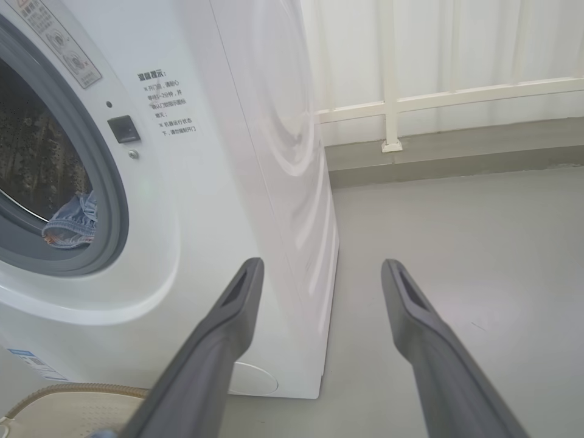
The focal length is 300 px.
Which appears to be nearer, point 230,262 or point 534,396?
point 230,262

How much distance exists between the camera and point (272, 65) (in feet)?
1.185

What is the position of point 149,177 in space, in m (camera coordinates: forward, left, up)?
(0.294, 0.133, 0.039)

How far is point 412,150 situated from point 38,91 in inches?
41.08

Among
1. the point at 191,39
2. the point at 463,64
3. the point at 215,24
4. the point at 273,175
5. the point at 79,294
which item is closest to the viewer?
the point at 191,39

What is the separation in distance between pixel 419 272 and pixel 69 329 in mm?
663

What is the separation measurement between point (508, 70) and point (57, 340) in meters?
1.361

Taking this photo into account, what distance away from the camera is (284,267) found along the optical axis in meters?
0.347

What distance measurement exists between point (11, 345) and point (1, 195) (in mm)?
279

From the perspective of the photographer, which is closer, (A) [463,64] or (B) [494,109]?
(A) [463,64]

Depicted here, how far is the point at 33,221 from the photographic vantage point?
47.1 cm

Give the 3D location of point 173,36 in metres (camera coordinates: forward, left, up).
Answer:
(0.208, 0.077, 0.119)

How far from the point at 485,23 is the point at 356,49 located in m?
0.396

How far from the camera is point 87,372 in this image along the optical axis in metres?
0.539

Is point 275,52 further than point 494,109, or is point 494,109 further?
point 494,109

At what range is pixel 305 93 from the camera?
20.76 inches

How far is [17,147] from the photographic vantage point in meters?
0.467

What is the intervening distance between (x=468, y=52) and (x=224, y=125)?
104.3 centimetres

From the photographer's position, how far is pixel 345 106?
3.618 feet

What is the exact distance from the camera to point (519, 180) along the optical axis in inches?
34.46

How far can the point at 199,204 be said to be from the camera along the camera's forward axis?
10.89 inches

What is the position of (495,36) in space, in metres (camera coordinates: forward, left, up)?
(0.908, -0.631, 0.568)

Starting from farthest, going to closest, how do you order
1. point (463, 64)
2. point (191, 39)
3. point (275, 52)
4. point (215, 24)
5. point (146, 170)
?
point (463, 64) > point (275, 52) > point (146, 170) > point (215, 24) > point (191, 39)
